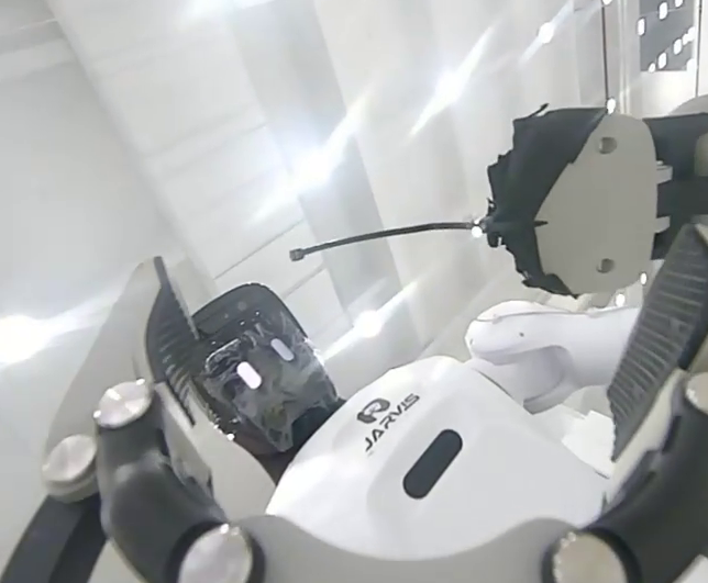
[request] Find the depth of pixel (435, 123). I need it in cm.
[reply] 447 cm.
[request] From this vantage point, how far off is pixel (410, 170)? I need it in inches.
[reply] 173 in.
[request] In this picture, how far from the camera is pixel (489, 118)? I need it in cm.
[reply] 502 cm.
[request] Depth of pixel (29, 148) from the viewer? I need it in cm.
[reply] 264 cm.
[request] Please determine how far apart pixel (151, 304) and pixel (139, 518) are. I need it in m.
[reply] 0.05 m.
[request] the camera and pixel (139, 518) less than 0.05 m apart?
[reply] No.
